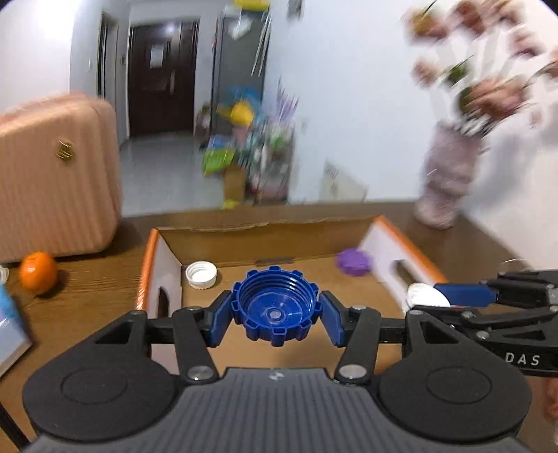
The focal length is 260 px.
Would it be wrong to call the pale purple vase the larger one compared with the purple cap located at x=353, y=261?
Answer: no
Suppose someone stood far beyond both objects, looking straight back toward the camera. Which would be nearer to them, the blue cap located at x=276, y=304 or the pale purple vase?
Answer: the pale purple vase
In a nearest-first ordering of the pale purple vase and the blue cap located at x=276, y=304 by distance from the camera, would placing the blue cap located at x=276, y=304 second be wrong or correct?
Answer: wrong
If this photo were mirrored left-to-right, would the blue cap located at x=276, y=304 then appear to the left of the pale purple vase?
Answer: no
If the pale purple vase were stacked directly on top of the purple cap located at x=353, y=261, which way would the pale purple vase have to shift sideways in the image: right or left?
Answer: left
